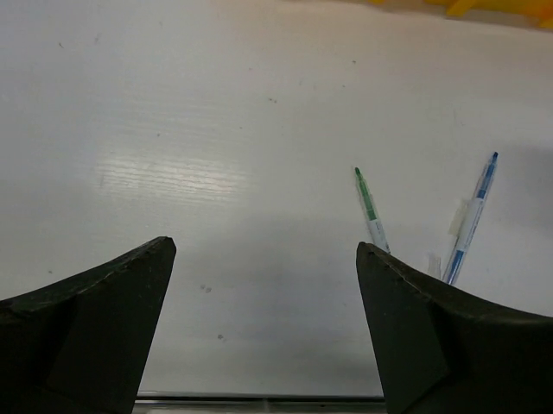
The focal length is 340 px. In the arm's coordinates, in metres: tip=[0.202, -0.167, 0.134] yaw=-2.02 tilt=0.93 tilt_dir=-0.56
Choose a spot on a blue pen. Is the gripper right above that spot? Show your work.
Blue pen: at (475, 207)
Spot straight below the gripper: (245, 236)
Error right in the image ≈ 0.199 m
Error up in the image ≈ 0.026 m
Image right, in the arm's axes = (cos(yaw), sin(yaw)) = (cos(-2.02), sin(-2.02)) = (-0.434, -0.901)
Image up, in the arm's axes = (-sin(yaw), cos(yaw)) = (0.901, -0.434)
Move = error right * image right + error up * image up = 0.199 * (-0.434, -0.901) + 0.026 * (0.901, -0.434) = (-0.063, -0.191) m
New position = tip + move = (0.202, -0.167) + (-0.063, -0.191) = (0.139, -0.358) m
Length of the move = sqrt((-0.063)^2 + (-0.191)^2) = 0.201 m
Lined up (within 0.02 m)? 0.201 >= 0.02, so no
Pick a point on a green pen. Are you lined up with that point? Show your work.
Green pen: at (375, 224)
Spot straight below the gripper: (245, 236)
Error right in the image ≈ 0.106 m
Error up in the image ≈ 0.010 m
Image right, in the arm's axes = (cos(yaw), sin(yaw)) = (cos(-2.02), sin(-2.02)) = (-0.434, -0.901)
Image up, in the arm's axes = (-sin(yaw), cos(yaw)) = (0.901, -0.434)
Move = error right * image right + error up * image up = 0.106 * (-0.434, -0.901) + 0.010 * (0.901, -0.434) = (-0.037, -0.100) m
New position = tip + move = (0.202, -0.167) + (-0.037, -0.100) = (0.165, -0.267) m
Length of the move = sqrt((-0.037)^2 + (-0.100)^2) = 0.107 m
Lined up (within 0.02 m)? 0.107 >= 0.02, so no
